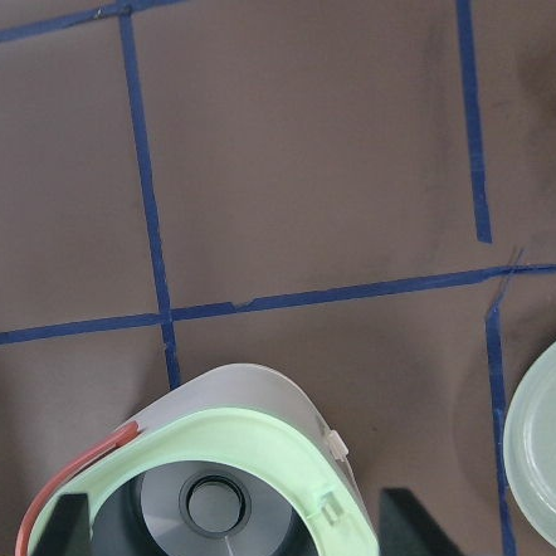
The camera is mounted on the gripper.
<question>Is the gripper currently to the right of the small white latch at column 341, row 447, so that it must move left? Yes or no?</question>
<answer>No</answer>
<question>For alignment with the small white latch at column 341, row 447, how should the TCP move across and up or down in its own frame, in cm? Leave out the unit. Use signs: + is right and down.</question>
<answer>8.5, 5.5</answer>
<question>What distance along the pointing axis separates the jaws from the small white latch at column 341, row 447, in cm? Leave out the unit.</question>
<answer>21.0</answer>
